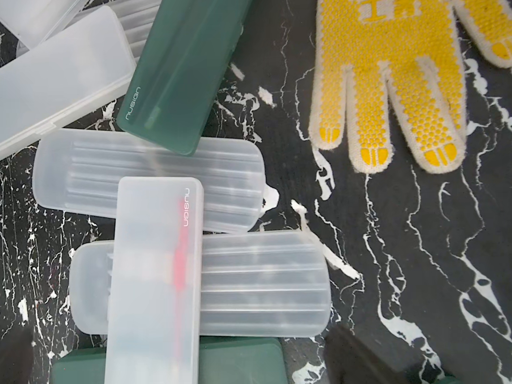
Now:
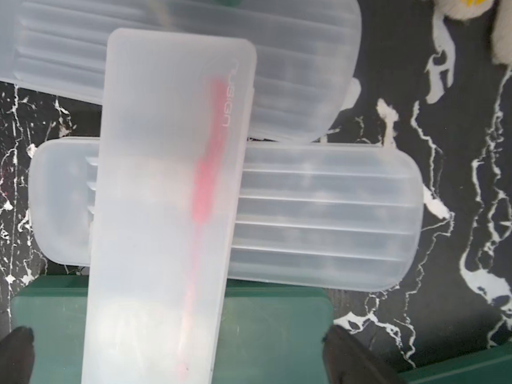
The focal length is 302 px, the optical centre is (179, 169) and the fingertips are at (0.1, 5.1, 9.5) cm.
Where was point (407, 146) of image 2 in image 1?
[317, 229]
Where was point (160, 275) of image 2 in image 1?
[155, 332]
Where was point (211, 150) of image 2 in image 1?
[181, 242]
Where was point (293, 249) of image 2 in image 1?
[254, 309]
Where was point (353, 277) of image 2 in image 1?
[299, 327]
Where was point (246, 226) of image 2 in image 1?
[218, 293]
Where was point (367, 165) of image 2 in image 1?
[292, 243]
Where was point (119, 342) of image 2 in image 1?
out of view
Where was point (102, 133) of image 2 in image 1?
[116, 236]
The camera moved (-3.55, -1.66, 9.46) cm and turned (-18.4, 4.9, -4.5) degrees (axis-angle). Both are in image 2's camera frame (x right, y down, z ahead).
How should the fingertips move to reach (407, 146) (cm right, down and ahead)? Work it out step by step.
Match in image 1: (317, 229)
Lens distortion: small
Corrected for the turn = (317, 229) rotated by (18.4, -4.9, 4.5) degrees = (284, 140)
Shift in x = 284 - 407 = -123 px
Pixels from centre = 284 - 179 = 105 px
Depth = (focal length × move right - pixels from centre × move ahead) / shift = (302 × (-3.55) - 105 × 9.46) / (-123) = (-1072.1 - 993.3) / (-123) = -2065.4 / (-123) = 16.8 cm
Right of the camera = (x - centre x) × depth / focal length = (407 - 179) × 16.8 / 302 = 12.7 cm
Down from the camera = (y - centre y) × depth / focal length = (146 - 169) × 16.8 / 302 = -1.3 cm
From the fingertips = (right, down, depth) - fingertips = (12.7, -1.3, 16.8) - (0.1, 5.1, 9.5) = (12.6, -6.4, 7.3) cm
Between the fingers? no
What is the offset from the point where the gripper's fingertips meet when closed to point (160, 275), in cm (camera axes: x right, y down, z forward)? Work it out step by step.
Match in image 1: (155, 332)
Lens distortion: small, but non-square pixels can throw off triangulation
Depth by eye ≈ 15.8 cm
Right of the camera ≈ -1.0 cm
Down from the camera ≈ 5.2 cm
From the fingertips = (right, down, depth) - fingertips = (-1.0, 5.2, 15.8) - (0.1, 5.1, 9.5) = (-1.1, 0.1, 6.3) cm
Between the fingers? no
